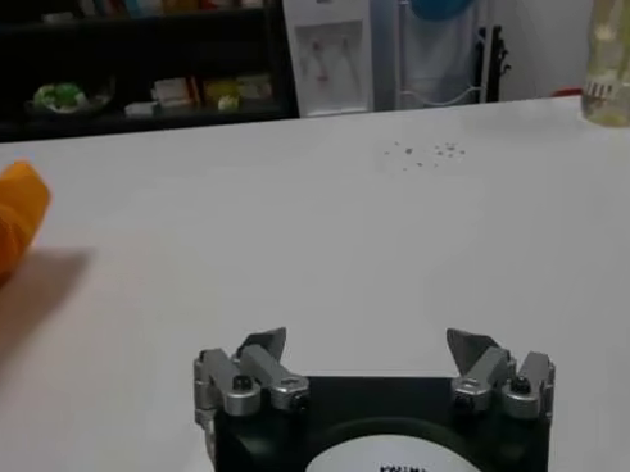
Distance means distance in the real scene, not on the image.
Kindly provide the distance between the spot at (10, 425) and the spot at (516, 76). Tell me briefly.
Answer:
Roughly 211.1 centimeters in a straight line.
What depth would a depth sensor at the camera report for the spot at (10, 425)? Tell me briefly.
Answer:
29.8 centimeters, roughly.
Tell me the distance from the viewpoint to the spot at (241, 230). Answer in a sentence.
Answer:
It's roughly 45.4 centimeters from the lens.
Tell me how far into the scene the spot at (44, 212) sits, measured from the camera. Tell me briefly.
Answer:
Roughly 42.1 centimeters from the viewpoint.
